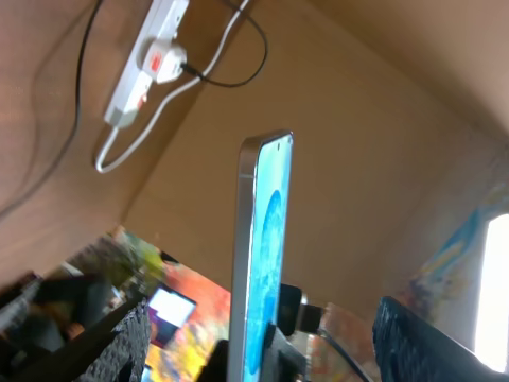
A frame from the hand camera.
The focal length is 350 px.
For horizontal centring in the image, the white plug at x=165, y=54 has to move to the right.
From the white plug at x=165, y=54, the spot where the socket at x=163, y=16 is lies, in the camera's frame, 0.0 centimeters to the left, 4.4 centimeters up and 1.0 centimeters back.
